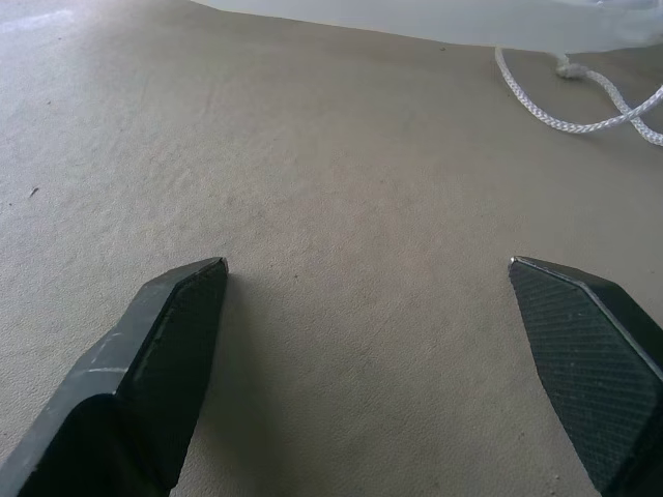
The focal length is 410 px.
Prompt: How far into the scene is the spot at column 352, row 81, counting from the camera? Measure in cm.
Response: 15.0

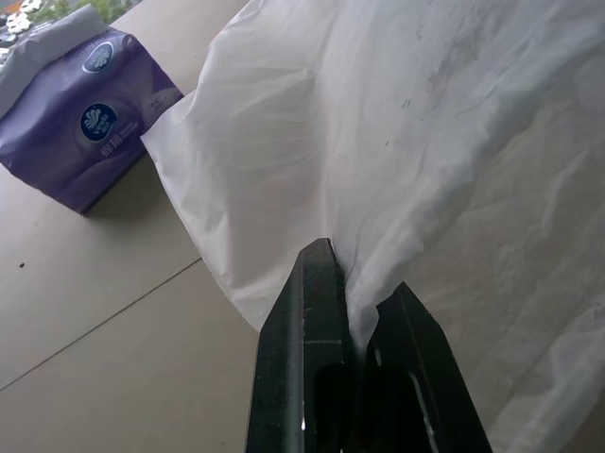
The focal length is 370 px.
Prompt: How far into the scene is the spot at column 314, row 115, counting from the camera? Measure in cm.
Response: 13.9

